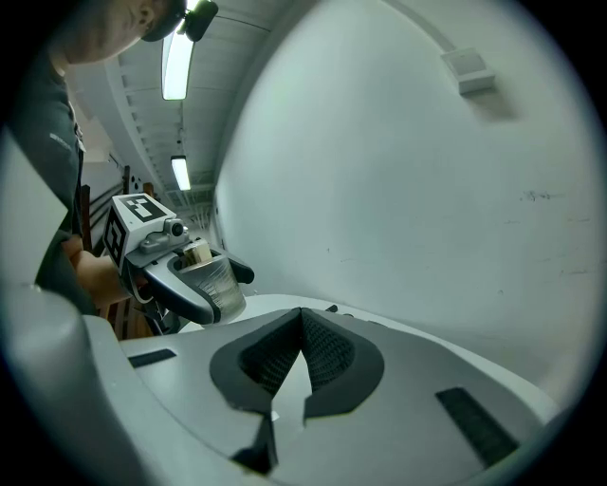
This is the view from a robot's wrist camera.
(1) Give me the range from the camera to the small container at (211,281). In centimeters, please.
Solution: 13.5 cm
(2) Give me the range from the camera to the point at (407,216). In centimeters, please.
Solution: 29.8 cm
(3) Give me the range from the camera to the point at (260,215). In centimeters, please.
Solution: 97.0 cm
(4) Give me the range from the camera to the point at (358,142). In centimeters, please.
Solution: 34.2 cm
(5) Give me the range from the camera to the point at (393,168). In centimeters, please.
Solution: 29.4 cm
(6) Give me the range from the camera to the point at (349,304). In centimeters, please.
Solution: 50.1 cm
